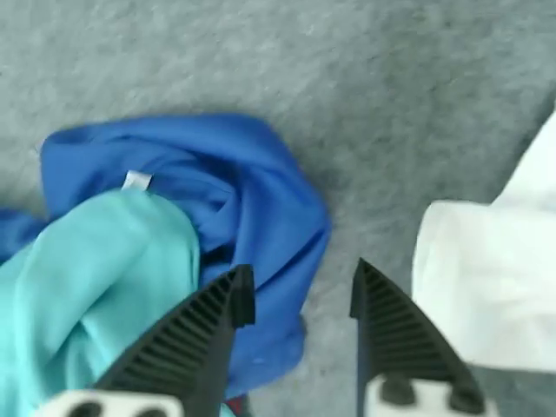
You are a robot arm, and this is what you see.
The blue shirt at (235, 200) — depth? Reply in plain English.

The blue shirt at (235, 200) lies at roughly 18.5 centimeters from the camera.

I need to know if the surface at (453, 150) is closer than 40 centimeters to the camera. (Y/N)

Y

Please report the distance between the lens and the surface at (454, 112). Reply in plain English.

The surface at (454, 112) is at a depth of 20.0 centimeters.

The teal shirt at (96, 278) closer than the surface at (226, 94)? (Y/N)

Y

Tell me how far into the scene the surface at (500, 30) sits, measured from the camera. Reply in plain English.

The distance from the camera to the surface at (500, 30) is 19.7 centimeters.

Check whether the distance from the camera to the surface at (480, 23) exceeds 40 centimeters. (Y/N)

N

